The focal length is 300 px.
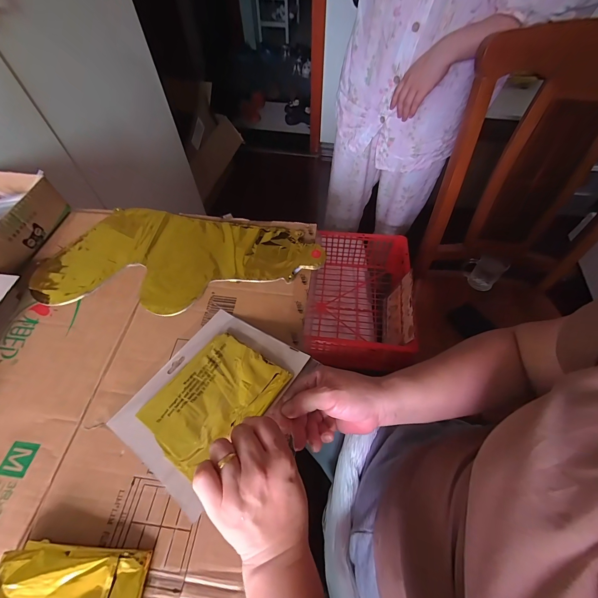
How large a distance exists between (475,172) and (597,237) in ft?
3.523

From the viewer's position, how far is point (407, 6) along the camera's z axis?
2.171ft

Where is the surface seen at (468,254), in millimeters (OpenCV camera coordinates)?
(494, -130, 873)

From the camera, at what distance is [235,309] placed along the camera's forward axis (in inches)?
17.51

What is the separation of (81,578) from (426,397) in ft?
1.207

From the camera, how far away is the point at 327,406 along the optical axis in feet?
1.016

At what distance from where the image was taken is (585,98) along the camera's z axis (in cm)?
63.4

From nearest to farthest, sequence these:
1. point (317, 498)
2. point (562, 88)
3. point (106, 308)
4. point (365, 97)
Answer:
point (106, 308), point (317, 498), point (562, 88), point (365, 97)

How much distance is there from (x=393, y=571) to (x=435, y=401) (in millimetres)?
193

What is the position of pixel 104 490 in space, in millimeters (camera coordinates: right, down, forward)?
(-207, 204, 320)

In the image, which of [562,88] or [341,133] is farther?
[341,133]

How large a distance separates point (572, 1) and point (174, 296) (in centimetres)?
91.9

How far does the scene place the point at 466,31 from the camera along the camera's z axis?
0.636m

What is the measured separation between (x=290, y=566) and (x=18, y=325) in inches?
18.93

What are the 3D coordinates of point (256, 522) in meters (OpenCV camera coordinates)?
(-0.033, 0.173, 0.232)

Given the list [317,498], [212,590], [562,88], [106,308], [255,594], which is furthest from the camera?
[562,88]

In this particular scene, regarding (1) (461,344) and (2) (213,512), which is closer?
(2) (213,512)

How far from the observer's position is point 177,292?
0.456 meters

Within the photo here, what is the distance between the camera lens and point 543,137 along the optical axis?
0.683 meters

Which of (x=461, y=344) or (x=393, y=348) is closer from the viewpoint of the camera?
(x=461, y=344)

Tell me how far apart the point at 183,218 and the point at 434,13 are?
70.8cm

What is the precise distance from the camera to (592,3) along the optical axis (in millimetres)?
574

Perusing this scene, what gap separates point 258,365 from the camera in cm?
36.6
